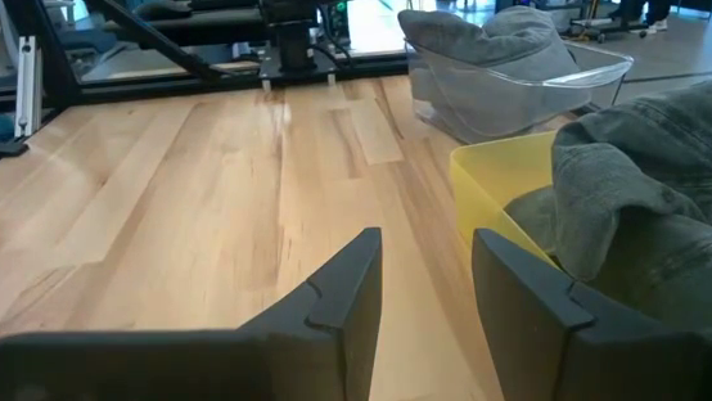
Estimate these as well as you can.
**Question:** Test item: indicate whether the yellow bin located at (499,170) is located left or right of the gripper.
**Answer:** Right.

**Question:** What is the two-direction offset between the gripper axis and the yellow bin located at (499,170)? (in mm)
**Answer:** Right 80 mm / down 65 mm.

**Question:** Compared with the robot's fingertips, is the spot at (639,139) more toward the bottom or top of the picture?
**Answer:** Top.

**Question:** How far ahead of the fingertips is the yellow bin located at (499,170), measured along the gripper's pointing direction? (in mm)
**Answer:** 237 mm.

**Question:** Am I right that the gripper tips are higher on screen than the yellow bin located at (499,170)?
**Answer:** No.

